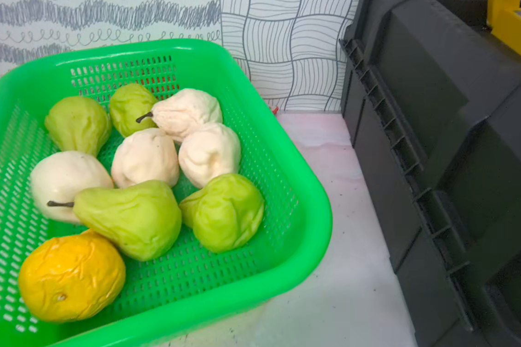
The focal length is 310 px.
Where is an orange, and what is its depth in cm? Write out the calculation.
Pixel: (71, 276)
Edge pixels: (62, 237), (83, 319)
Size in pixels = sqrt((83 - 62)^2 + (319 - 237)^2) = 85 px
Actual size ≈ 6.0 cm
Distance = focal length * actual size / size in pixels = 310 * 6.0 / 85 = 21.9 cm
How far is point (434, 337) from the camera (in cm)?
22.0
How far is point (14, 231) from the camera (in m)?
0.256
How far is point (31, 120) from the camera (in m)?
0.347
